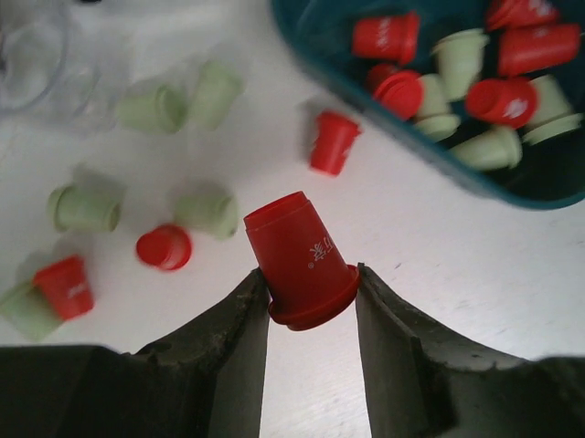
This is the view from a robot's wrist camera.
The z-distance from the camera to the coffee capsules at pixel (460, 66) is 9.9 inches.
Measured point to point, the coffee capsules at pixel (460, 66) and the red capsule at pixel (302, 258) are 8.4 inches apart.
From where the picture was taken, the red capsule at pixel (302, 258) is about 4.6 inches away.
The distance of the spot at pixel (230, 91) from the spot at pixel (313, 65) is about 2.8 inches.
Between the spot at pixel (423, 364) and the spot at pixel (135, 378), the one closer to the camera is the spot at pixel (135, 378).
The camera's distance to the spot at pixel (230, 91) comes out to 10.3 inches.
